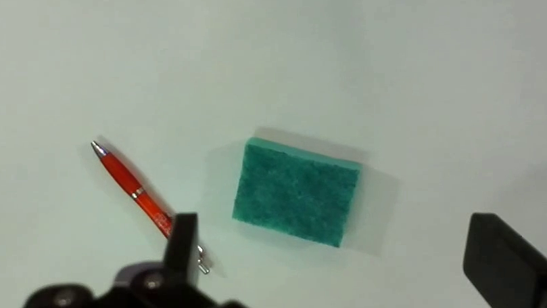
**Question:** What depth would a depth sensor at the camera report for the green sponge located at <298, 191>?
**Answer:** It's roughly 14.0 inches from the lens.

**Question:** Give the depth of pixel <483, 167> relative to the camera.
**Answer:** The depth is 13.8 inches.

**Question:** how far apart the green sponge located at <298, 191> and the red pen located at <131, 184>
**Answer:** I get 5.3 inches.

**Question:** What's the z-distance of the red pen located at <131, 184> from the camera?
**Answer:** About 15.2 inches.

